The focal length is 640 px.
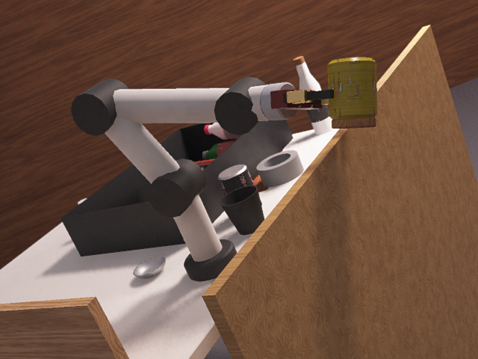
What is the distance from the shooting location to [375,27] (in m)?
4.044

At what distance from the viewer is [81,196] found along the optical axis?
431.4 cm

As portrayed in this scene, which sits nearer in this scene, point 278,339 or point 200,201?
point 278,339

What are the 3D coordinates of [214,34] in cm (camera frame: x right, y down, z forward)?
(-15.3, -91.8, 401.6)

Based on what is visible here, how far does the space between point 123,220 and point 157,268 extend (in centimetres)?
23.4

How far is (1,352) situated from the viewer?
1.049 metres

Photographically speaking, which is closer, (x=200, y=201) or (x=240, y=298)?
(x=240, y=298)

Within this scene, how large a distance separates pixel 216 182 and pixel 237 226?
0.217m

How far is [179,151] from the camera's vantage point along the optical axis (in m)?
2.113

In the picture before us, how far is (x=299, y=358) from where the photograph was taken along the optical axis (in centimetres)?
88.1

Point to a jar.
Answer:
(352,93)

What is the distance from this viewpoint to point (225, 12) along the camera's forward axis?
13.051 ft

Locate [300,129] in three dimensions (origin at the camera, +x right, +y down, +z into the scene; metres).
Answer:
(0.410, -0.336, 4.230)

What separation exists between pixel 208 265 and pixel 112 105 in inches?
14.29

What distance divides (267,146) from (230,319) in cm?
109.1

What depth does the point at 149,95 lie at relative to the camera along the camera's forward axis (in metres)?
1.209

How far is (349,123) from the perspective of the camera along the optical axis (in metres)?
1.021

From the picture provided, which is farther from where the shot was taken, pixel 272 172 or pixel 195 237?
pixel 272 172
